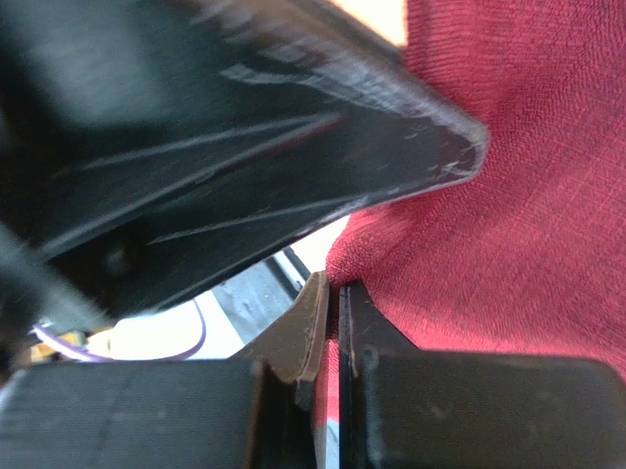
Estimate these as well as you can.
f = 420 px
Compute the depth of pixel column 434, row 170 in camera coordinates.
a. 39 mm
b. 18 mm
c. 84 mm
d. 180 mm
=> c
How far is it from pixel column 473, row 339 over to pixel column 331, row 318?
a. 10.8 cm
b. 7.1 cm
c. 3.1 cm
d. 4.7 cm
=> b
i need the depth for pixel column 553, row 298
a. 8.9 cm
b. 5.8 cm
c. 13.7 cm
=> c
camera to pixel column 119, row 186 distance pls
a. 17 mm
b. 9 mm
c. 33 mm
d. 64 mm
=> d
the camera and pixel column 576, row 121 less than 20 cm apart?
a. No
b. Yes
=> b
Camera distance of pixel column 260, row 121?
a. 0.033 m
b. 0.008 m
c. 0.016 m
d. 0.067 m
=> d
